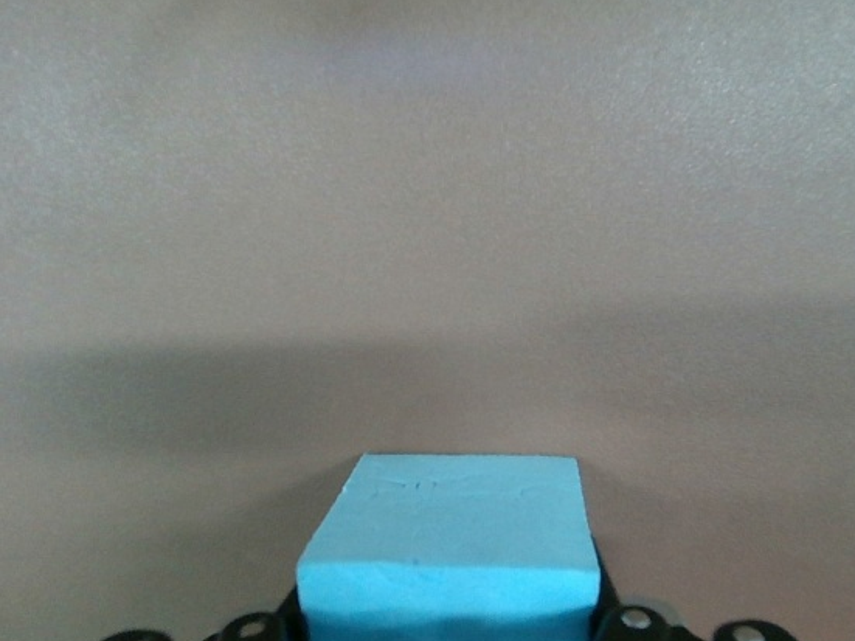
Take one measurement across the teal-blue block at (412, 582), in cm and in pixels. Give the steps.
True span: about 5.8 cm
Opposite edges: (298, 582), (598, 582)
Span in pixels = 598 - 298 = 300 px
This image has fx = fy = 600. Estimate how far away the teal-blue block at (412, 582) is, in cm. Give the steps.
Distance from the camera = focal length * true span / span in pixels = 600 * 5.8 / 300 = 11.6 cm
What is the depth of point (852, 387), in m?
0.17
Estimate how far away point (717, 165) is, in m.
0.16
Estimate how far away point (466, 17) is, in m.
0.15
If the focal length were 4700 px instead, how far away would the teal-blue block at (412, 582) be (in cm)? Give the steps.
Distance from the camera = focal length * true span / span in pixels = 4700 * 5.8 / 300 = 90.9 cm
